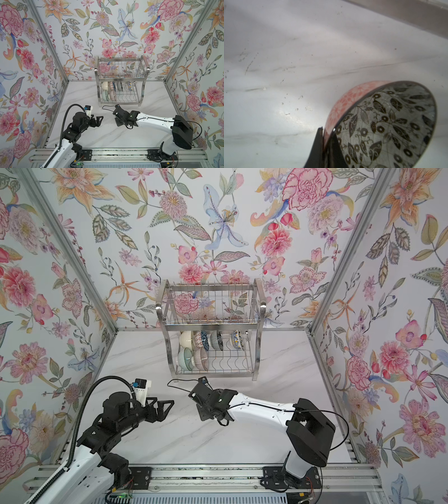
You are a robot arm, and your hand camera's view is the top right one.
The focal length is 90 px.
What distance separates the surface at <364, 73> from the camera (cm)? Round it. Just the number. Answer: 18
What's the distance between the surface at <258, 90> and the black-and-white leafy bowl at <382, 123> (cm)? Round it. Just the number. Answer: 22
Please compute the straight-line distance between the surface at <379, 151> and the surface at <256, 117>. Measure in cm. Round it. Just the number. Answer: 21
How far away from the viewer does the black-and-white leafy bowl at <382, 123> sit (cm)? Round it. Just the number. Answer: 14
